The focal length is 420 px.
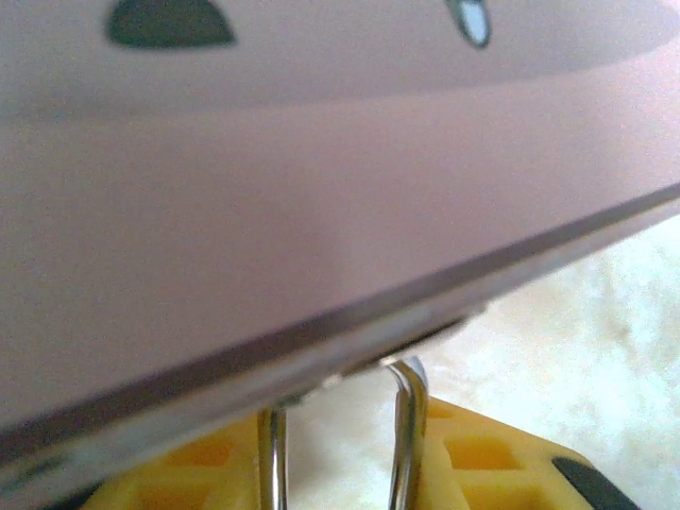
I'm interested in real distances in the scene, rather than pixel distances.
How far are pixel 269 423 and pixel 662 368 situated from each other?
0.671 feet

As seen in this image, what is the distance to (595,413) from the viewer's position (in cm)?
16.8

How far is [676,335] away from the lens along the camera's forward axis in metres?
0.204

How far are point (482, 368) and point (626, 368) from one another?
8.7 centimetres

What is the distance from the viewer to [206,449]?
2.74 inches

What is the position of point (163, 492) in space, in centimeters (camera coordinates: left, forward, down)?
(2.5, 5.9, 3.4)

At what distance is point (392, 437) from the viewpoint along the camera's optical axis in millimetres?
123

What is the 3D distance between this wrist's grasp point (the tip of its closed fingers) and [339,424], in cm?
2.6

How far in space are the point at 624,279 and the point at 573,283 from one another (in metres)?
0.038

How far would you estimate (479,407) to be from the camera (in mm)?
140

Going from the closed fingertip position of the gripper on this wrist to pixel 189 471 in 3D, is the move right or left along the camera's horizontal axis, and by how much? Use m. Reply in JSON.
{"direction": "left", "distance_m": 0.023}

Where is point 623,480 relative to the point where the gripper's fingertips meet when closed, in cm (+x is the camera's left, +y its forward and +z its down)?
(-11.7, 7.8, 5.9)

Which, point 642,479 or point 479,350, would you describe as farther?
point 642,479

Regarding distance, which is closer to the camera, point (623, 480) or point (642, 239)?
point (623, 480)

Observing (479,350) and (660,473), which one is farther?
(660,473)

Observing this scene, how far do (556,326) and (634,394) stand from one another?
0.059 metres

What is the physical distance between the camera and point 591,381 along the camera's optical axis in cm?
16.9

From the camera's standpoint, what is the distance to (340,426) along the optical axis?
11.6cm

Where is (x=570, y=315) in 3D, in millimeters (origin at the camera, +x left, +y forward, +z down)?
(-95, 168, 24)

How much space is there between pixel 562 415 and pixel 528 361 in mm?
28

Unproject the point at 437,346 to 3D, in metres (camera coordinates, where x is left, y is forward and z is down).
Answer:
(-0.033, 0.135, 0.030)

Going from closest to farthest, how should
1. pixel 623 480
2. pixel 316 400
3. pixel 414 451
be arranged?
pixel 414 451, pixel 316 400, pixel 623 480

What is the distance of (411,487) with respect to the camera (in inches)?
3.01

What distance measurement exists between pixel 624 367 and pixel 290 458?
156 millimetres

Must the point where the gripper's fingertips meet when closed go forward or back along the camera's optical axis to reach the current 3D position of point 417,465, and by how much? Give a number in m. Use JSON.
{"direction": "back", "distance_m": 0.022}

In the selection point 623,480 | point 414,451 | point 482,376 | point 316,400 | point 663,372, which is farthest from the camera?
point 663,372

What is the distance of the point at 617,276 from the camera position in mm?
187
